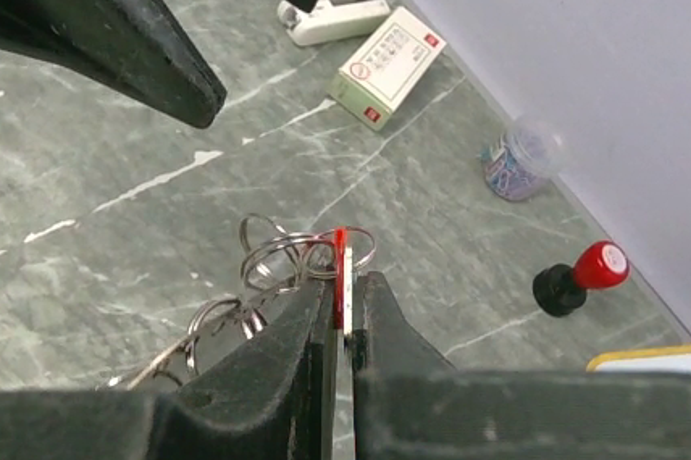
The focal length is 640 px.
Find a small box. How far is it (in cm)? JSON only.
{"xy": [372, 84], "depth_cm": 51.4}
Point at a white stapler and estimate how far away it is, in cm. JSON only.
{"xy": [351, 12], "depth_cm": 55.4}
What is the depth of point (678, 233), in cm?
58.4
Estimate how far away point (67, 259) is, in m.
0.379
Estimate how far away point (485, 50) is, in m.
0.642
